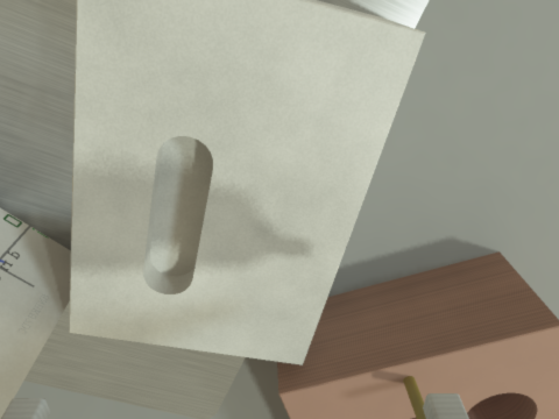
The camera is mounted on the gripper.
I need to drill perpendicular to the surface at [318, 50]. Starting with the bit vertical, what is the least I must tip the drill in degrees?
0 deg
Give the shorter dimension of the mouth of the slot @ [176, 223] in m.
0.020 metres
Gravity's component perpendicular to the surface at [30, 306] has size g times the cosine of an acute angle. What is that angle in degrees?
90 deg
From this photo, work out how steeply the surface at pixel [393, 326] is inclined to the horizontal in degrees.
90 deg
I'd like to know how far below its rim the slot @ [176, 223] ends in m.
0.013 metres
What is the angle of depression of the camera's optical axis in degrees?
62 deg
